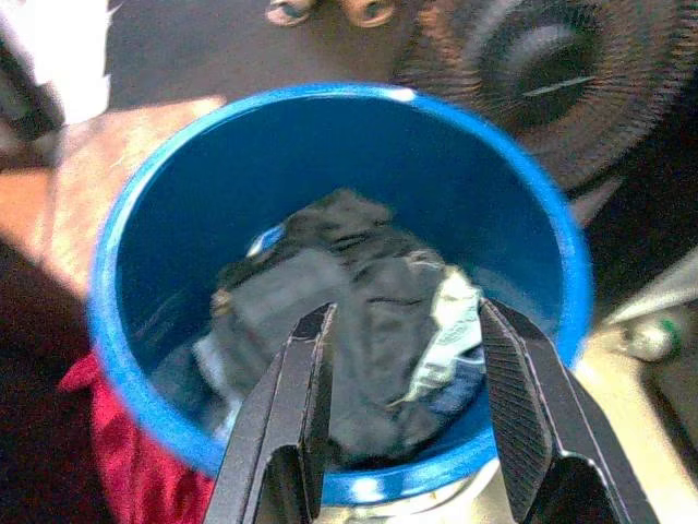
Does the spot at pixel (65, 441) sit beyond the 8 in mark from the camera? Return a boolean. True
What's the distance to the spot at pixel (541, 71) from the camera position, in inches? 17.3 in.
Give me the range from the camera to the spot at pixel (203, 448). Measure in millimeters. 224 mm.
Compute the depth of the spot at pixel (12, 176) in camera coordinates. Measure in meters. That's 0.978 m.
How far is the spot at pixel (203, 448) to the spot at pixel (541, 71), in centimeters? About 44.0 cm.
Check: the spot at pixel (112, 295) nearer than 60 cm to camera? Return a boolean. True
